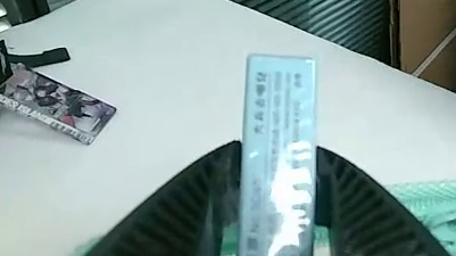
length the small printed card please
92 millimetres

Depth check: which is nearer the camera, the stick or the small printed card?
the stick

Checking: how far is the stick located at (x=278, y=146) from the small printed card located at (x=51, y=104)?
390 millimetres

